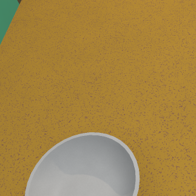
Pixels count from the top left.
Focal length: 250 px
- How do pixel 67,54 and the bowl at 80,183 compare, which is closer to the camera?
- The closer one is the bowl at 80,183.
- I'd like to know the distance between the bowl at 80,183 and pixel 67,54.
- About 20.5 cm.
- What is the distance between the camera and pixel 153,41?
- Maybe 33.4 cm.
